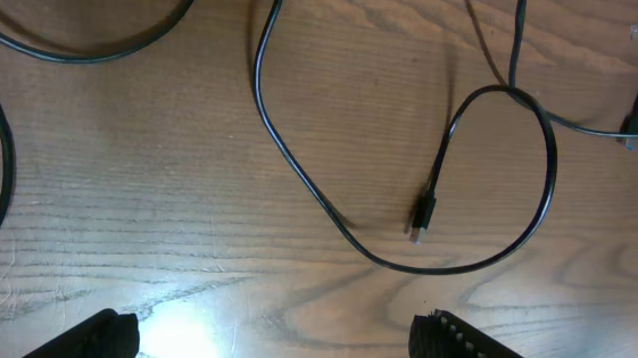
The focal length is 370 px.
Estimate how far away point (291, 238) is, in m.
0.27
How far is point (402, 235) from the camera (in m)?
0.31
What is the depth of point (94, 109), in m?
0.21
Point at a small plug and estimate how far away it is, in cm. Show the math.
Location: (427, 201)
Edges: (413, 241), (430, 191)
Size in the image = √((430 − 413)² + (241 − 191)²) = 53 px
Real size ≈ 4.5 cm
Distance = focal length × real size / size in the image = 370 × 4.5 / 53 = 31.4 cm
